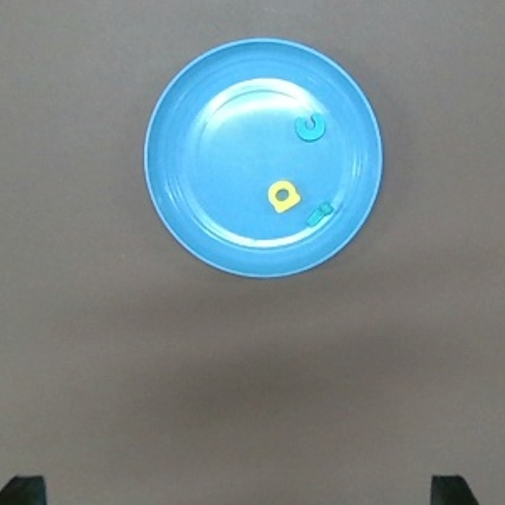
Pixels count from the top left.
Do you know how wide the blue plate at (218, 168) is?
199 mm, roughly.

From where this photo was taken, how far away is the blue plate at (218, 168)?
Roughly 559 mm from the viewpoint.

